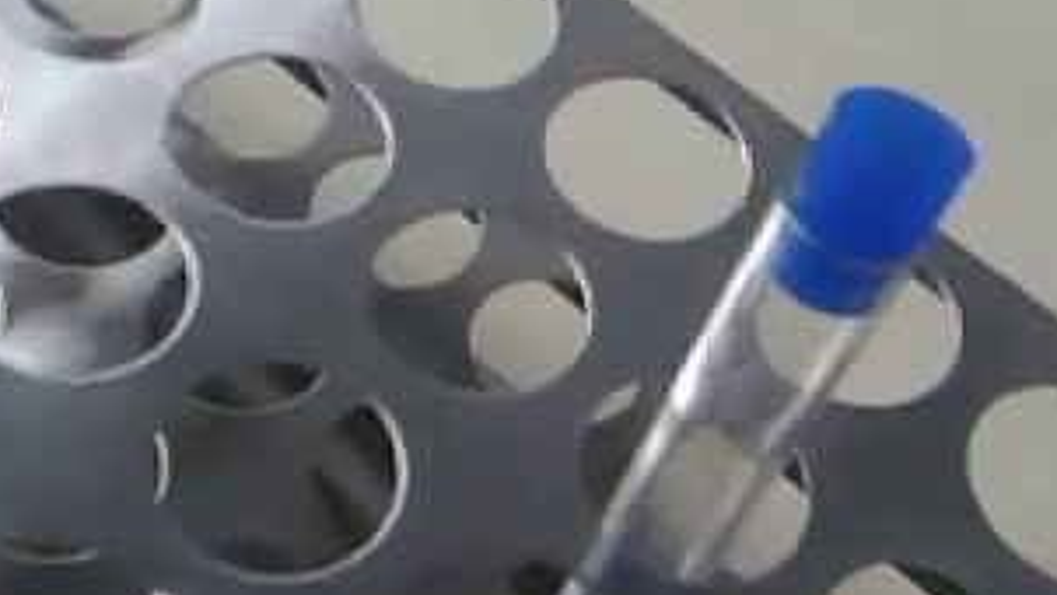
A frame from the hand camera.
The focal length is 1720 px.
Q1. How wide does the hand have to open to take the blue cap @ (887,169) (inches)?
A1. 0.4 in.

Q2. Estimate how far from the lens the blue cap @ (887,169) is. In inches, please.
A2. 5.2 in.

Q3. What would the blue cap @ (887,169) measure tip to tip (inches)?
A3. 0.7 in.

